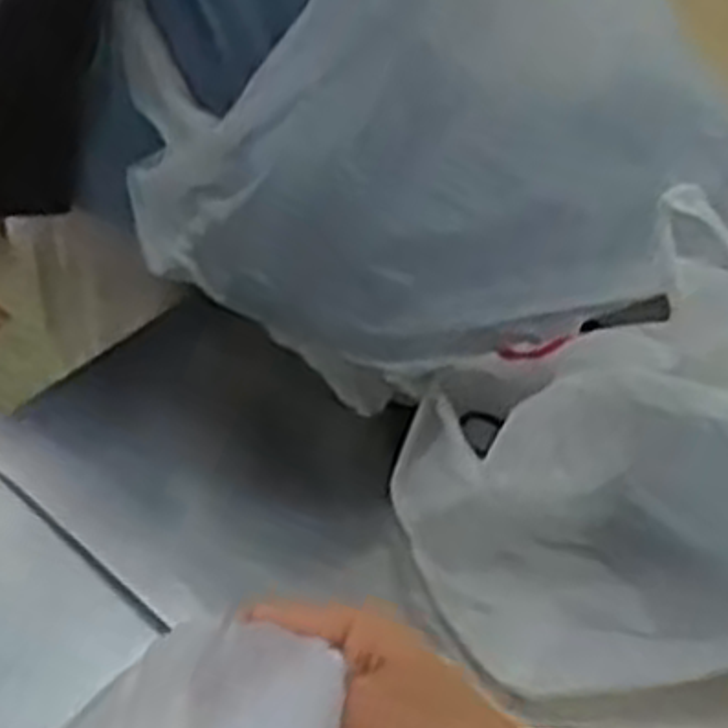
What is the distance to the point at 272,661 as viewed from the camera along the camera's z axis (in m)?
0.393

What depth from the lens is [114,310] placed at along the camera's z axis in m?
1.062

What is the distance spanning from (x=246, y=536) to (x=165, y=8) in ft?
1.099

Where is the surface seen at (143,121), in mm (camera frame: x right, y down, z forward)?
(-136, -147, 861)

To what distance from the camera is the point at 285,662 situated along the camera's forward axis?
0.395m

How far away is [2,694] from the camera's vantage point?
1.947 feet

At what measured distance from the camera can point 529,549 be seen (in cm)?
79.1

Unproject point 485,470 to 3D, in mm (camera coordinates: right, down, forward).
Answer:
(67, 60, 767)

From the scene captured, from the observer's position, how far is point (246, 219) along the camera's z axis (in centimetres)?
76.2

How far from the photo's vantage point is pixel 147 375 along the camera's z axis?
0.950 meters

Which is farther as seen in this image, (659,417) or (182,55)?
(182,55)

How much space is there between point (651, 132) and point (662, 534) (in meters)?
0.248

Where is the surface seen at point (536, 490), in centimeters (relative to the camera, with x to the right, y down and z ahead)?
(9.5, 7.0, 76.3)

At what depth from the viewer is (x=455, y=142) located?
0.794m

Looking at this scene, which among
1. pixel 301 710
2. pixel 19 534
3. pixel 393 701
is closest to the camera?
pixel 301 710

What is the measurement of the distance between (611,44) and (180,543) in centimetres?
40.2

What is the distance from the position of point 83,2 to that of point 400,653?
0.557 meters

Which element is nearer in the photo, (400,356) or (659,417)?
(659,417)

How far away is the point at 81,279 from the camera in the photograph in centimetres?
104.9

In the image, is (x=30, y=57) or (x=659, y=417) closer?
(x=659, y=417)

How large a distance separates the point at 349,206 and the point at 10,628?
30.4 cm

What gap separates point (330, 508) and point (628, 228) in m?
0.254

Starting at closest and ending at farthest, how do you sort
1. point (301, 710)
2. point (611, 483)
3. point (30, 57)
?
point (301, 710)
point (611, 483)
point (30, 57)
